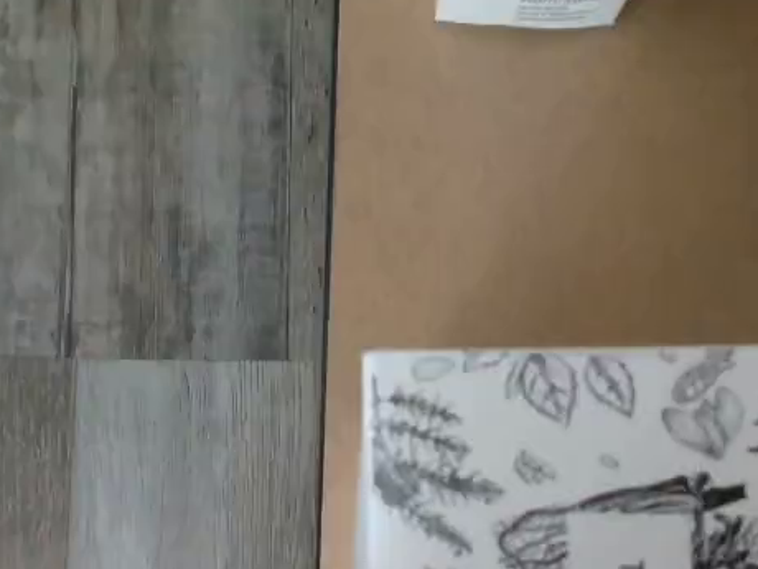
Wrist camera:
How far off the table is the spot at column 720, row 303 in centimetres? 0.0 cm
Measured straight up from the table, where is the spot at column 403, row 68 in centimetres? 0.0 cm
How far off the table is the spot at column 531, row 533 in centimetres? 18.6 cm
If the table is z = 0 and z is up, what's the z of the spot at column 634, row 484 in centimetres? 18.7 cm
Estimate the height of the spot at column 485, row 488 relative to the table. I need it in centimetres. 18.5 cm
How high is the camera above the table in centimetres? 31.1 cm
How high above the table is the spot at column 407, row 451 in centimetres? 18.4 cm
